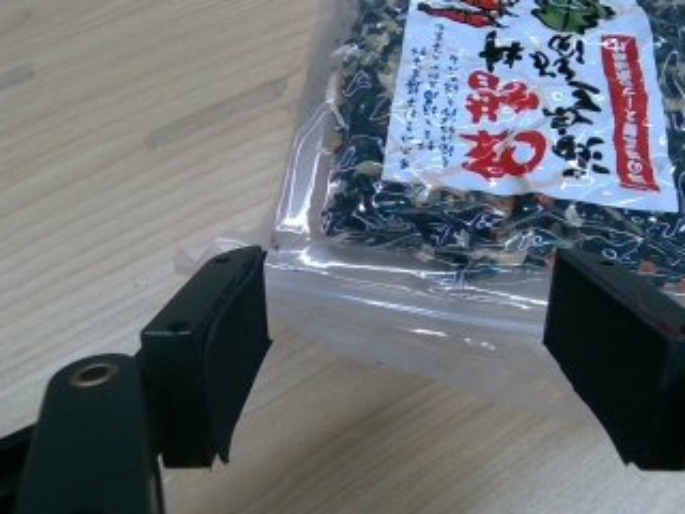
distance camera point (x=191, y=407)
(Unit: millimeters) 69 millimeters.
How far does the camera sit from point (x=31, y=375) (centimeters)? 14.4 centimeters.
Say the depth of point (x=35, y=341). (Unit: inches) 5.9 inches.
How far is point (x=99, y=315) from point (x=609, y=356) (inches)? 5.7 inches.
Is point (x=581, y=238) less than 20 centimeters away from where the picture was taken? Yes.
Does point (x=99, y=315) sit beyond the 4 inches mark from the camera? Yes.
